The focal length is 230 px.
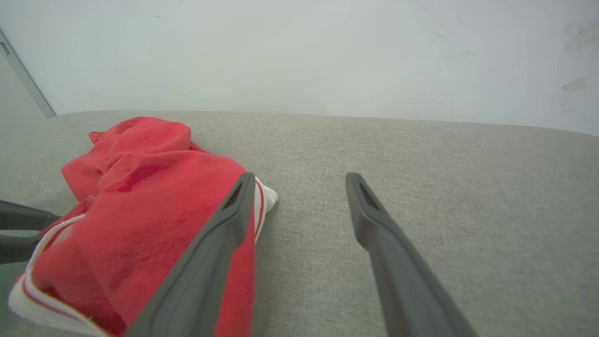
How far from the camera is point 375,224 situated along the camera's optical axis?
7.8 cm

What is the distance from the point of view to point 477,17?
375 millimetres

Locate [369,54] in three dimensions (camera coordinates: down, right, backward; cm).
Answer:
(-22.0, 14.1, -44.9)

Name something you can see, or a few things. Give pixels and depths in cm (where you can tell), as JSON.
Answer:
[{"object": "garment", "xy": [141, 187]}, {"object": "white wall", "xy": [299, 56], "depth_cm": 48.1}]

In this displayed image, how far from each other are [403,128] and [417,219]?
175 millimetres

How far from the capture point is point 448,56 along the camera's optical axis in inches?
16.48

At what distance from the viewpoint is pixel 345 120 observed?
35.5 cm

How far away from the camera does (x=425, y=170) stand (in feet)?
0.758

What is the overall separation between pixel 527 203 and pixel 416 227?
11.0 centimetres

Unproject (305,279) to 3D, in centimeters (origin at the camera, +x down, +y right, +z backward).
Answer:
(7.4, 0.5, -14.8)

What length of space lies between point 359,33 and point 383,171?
330 millimetres

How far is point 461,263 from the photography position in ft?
0.494

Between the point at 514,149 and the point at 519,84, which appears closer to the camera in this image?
the point at 514,149

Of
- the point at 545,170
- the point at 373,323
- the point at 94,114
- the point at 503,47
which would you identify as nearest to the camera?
the point at 373,323

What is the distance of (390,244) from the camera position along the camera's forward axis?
72 millimetres

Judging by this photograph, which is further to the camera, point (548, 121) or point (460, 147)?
point (548, 121)

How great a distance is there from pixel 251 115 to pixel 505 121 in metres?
0.513

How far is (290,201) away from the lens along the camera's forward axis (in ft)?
0.665
